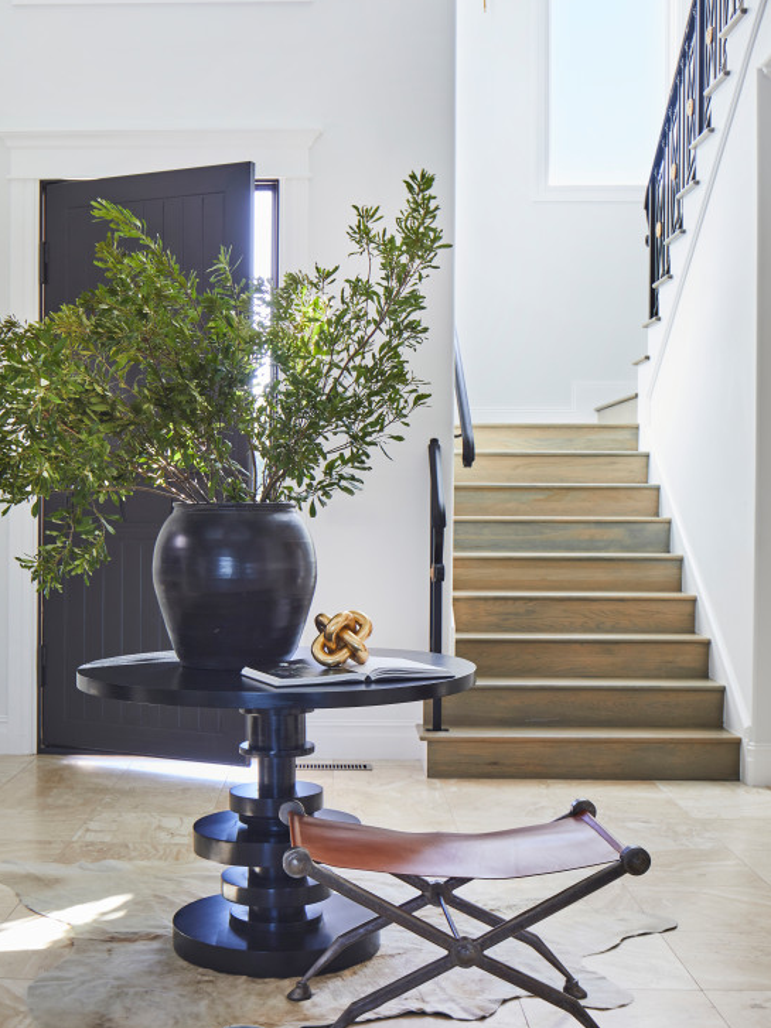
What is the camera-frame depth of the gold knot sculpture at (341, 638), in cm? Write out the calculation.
Edge pixels: (310, 651), (368, 651)
Actual span across the line of sight: about 12.2 cm
Span in pixels = 368 - 310 = 58 px
Focal length: about 1270 px
Depth = focal length * actual span / span in pixels = 1270 * 12.2 / 58 = 267.1 cm
